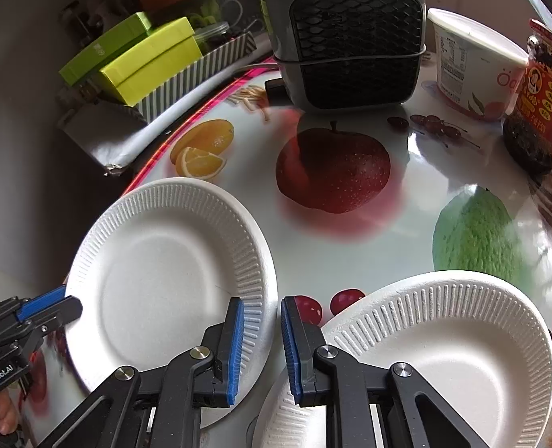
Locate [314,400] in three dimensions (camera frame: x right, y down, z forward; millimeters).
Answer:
(13, 54, 62)

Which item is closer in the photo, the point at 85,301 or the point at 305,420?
the point at 305,420

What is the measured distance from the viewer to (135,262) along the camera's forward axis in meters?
0.159

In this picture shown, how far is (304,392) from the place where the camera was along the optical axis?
0.061 meters

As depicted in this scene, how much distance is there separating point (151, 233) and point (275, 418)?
149mm

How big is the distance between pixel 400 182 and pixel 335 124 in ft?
0.248

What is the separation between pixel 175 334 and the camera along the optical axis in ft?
0.428

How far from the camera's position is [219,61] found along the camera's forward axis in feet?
1.012

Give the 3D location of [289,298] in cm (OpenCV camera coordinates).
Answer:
(0.7, 3.6, 11.6)

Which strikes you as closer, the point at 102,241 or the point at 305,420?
the point at 305,420

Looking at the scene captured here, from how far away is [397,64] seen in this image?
0.138m

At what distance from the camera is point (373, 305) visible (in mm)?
100

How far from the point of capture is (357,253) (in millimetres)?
134

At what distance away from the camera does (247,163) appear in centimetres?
18.8

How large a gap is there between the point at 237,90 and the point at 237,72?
0.225 ft

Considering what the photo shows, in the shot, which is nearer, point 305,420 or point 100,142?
point 305,420

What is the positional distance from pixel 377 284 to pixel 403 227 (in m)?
0.040
